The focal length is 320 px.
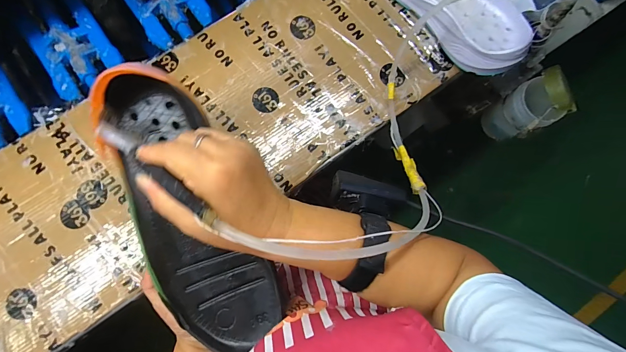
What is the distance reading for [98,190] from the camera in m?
0.38

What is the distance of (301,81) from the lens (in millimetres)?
409

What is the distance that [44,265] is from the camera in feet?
1.19

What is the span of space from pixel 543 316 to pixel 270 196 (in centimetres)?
20.5

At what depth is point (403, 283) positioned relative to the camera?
268 mm

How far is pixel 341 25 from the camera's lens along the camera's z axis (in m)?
0.42

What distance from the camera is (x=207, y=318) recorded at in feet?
1.01

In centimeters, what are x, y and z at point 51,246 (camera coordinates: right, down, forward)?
(-30.1, 8.1, 36.5)

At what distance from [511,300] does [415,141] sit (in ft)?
3.49

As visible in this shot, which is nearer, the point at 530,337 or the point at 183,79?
the point at 530,337

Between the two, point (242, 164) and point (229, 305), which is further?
point (229, 305)

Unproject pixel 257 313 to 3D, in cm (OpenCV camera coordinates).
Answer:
(-5.4, 13.3, 30.8)

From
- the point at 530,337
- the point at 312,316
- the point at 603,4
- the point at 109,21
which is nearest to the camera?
the point at 530,337

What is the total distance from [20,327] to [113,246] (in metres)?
0.13

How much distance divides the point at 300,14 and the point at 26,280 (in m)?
0.46

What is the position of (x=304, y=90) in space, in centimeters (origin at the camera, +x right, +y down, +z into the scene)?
(-1.1, -10.9, 40.8)

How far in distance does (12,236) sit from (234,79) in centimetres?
31.3

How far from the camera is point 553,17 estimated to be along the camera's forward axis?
0.36 meters

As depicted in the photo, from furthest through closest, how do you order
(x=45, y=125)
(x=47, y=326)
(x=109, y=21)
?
(x=109, y=21) > (x=45, y=125) > (x=47, y=326)

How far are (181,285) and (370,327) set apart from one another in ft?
0.60

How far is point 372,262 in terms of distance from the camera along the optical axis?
0.831 ft

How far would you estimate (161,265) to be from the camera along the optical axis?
11.68 inches
